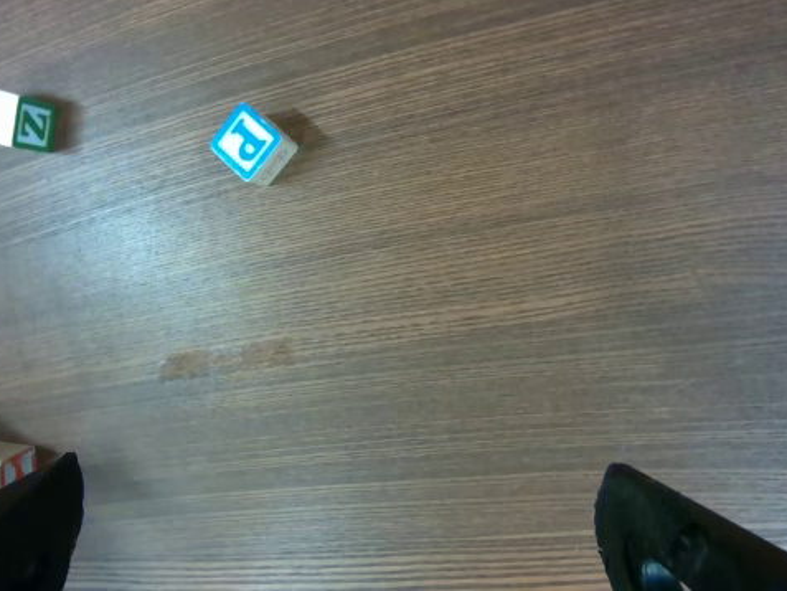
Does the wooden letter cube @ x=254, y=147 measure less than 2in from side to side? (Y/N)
Y
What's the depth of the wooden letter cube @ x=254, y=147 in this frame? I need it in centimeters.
27.3
